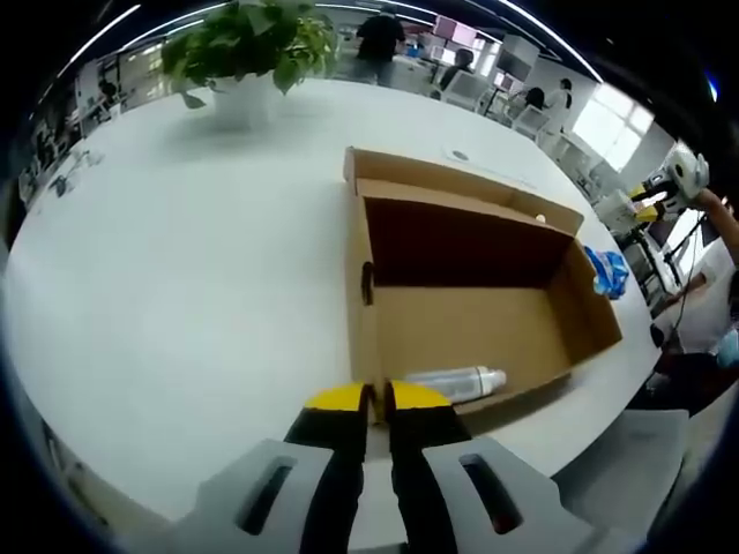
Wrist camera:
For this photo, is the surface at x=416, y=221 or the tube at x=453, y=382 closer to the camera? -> The tube at x=453, y=382.
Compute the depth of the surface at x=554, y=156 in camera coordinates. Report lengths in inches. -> 131.5 inches.
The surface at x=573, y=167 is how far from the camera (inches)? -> 123.2 inches.
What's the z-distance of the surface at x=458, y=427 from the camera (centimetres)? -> 6.9 centimetres.
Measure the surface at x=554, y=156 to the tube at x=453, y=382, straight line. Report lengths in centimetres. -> 515.3 centimetres.
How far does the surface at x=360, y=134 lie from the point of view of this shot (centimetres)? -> 43.7 centimetres.
